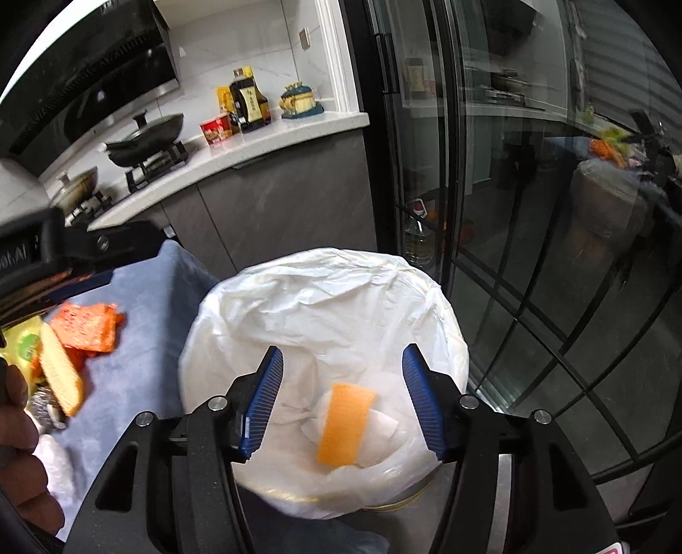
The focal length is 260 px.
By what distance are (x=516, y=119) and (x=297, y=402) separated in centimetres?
60.5

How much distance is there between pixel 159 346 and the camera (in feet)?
0.76

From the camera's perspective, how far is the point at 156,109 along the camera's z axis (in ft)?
2.44

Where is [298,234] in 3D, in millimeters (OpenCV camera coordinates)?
(-142, -171, 835)

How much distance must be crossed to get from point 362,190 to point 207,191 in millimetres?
487

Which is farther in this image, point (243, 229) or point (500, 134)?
point (243, 229)

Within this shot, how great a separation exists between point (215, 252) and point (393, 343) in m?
0.64

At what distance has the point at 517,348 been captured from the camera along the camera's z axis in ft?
1.82

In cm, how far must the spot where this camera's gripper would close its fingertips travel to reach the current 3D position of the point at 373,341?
22.8

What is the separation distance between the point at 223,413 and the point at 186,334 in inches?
10.86

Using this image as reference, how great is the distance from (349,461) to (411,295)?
0.831ft

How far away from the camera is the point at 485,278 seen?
0.60m

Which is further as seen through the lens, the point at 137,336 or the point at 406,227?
the point at 406,227

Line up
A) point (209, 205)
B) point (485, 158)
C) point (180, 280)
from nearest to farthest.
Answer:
1. point (180, 280)
2. point (485, 158)
3. point (209, 205)

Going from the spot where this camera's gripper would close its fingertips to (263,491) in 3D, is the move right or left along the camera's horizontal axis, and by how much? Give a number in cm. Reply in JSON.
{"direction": "left", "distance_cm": 5.4}

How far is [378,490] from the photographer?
0.12 metres

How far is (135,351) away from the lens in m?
0.23

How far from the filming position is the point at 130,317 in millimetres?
269

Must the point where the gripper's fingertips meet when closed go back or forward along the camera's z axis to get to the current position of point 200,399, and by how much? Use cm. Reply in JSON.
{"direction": "forward", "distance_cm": 5.9}

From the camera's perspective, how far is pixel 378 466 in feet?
0.45

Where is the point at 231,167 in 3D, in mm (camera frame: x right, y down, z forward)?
(-300, -322, 617)

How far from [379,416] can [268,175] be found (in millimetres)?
653

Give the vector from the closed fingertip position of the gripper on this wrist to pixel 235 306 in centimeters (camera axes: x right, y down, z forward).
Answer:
(-11.5, -1.6, 13.5)

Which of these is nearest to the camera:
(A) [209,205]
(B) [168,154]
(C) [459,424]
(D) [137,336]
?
(C) [459,424]

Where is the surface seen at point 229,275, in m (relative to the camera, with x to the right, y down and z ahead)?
(-0.372, -0.039, 0.811)

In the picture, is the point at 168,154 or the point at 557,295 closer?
the point at 557,295

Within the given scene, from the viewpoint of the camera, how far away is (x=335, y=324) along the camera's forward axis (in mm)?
351
